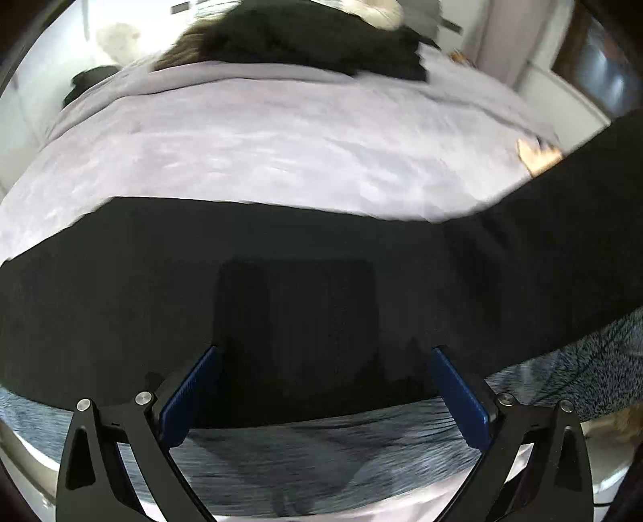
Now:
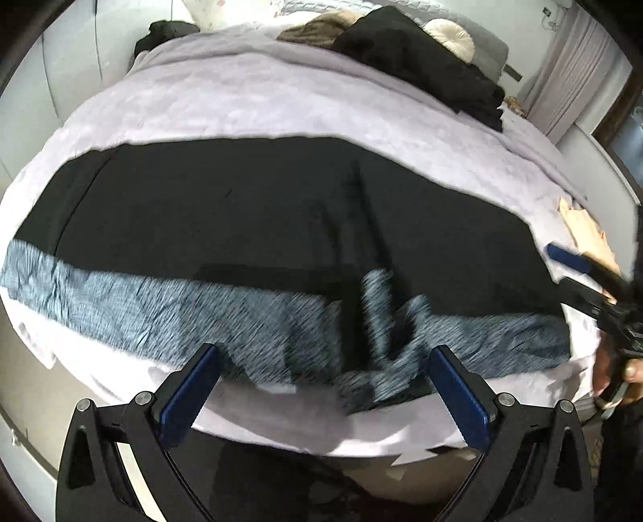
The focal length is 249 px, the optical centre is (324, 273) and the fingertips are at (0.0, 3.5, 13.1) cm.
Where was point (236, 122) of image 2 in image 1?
[76, 202]
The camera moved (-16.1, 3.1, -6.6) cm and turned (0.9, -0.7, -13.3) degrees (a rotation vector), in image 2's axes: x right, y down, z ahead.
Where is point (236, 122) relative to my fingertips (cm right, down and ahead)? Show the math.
Same point in image 1: (76, 202)
Lens distortion: too large to triangulate
Depth by eye ≈ 22.3 cm
Right of the camera ≈ -9.7 cm
Down from the camera ≈ -16.6 cm
Offset = (right, down, depth) − fingertips = (-9.7, -16.6, 22.3) − (0.0, 3.5, 13.1) = (-9.7, -20.1, 9.2) cm
Would the fingertips close on that exact spot? no
